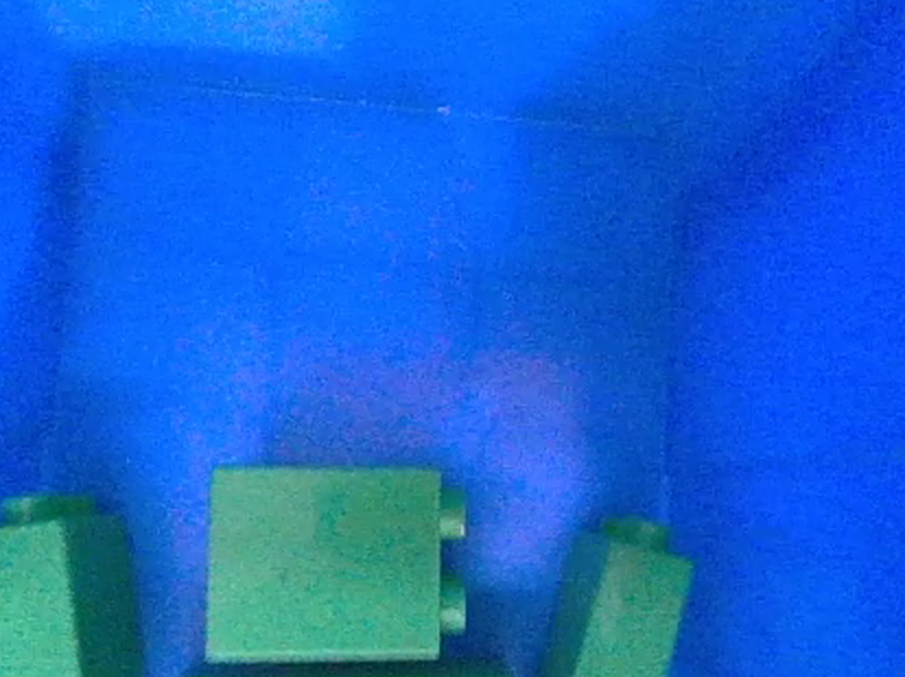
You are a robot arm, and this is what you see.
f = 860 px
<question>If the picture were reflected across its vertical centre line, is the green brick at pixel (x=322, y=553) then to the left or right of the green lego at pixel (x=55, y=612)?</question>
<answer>left</answer>
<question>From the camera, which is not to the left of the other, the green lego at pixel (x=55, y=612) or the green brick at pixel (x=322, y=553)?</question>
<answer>the green brick</answer>
